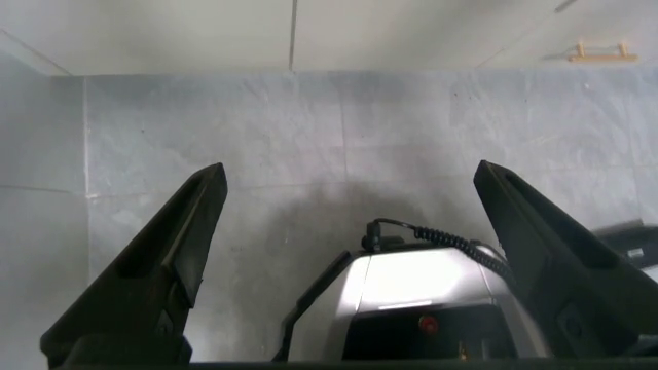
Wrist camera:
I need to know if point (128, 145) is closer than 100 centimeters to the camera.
yes
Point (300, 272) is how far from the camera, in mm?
747 millimeters
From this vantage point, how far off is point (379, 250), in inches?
21 inches
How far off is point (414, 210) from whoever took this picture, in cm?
79 centimeters
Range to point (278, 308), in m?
0.74 meters
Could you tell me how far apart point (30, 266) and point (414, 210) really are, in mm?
731 millimeters
